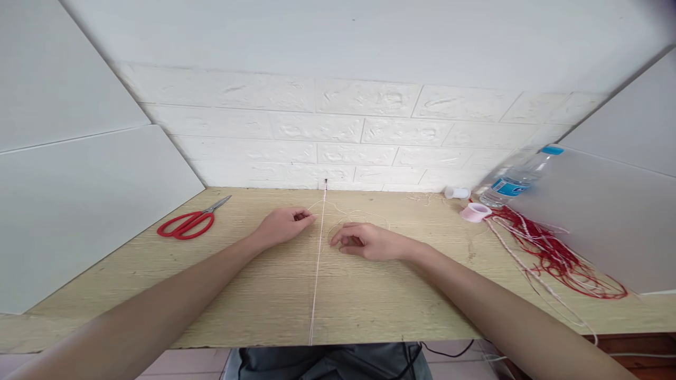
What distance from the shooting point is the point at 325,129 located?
36.5 cm

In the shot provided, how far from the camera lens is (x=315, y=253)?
32.1 centimetres

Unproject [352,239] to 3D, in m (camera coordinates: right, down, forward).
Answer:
(0.023, 0.137, 0.351)

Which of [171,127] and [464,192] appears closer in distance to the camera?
[171,127]

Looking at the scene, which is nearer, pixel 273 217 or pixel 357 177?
pixel 273 217

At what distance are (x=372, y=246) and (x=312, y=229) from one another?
0.15 m

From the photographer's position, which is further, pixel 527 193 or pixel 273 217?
pixel 527 193

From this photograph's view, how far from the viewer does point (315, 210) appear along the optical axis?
1.418 feet

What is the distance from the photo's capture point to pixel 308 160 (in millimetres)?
428

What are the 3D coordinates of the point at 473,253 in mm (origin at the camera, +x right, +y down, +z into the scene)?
(273, 176, 346)

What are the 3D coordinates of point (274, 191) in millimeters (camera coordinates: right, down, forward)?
(-202, 7, 497)

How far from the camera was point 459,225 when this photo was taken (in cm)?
41.5

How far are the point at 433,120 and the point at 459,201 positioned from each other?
32.7 centimetres

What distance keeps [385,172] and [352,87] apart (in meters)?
0.27

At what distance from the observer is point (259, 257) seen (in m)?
0.31

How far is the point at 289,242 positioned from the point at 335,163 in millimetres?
269

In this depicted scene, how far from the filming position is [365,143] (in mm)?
395

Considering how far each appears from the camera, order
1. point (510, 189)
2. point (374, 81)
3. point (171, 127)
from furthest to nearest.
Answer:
point (510, 189), point (171, 127), point (374, 81)

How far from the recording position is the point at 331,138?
38.2cm

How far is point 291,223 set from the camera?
1.028ft

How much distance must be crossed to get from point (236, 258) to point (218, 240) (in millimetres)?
116

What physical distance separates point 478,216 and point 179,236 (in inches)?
26.93

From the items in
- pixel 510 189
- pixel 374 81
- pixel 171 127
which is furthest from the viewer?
pixel 510 189
